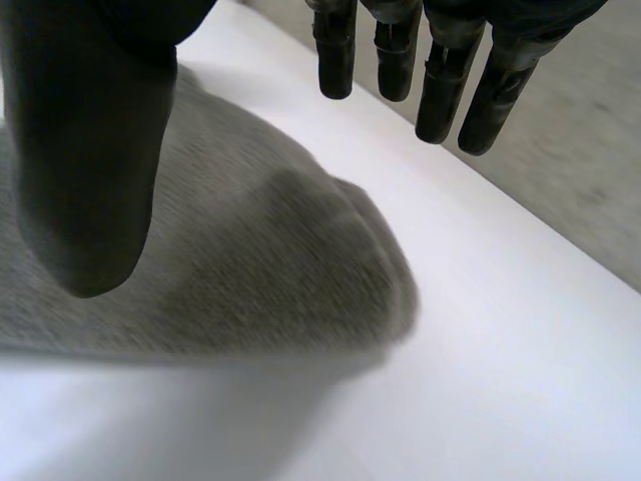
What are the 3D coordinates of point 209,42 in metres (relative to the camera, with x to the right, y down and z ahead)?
(-0.168, -0.306, 0.616)

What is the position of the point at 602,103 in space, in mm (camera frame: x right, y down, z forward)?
(384, -180, 525)

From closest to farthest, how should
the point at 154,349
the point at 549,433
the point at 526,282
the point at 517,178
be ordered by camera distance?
the point at 154,349
the point at 549,433
the point at 526,282
the point at 517,178

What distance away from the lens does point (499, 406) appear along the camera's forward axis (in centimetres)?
36.3

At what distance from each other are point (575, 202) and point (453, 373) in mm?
367

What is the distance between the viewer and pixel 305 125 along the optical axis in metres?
0.554

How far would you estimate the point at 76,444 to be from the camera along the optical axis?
25.1cm

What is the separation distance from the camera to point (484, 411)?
35.5 centimetres

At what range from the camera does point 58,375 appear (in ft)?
0.894

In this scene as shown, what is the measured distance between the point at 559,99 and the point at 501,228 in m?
0.203

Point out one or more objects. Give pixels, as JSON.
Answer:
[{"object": "towel", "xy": [250, 261]}]

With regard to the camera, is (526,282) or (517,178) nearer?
(526,282)

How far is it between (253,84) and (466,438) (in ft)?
1.690

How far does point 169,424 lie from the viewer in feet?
0.895

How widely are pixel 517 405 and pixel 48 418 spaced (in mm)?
384

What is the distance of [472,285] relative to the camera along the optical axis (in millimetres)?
455

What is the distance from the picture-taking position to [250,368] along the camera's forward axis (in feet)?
1.037
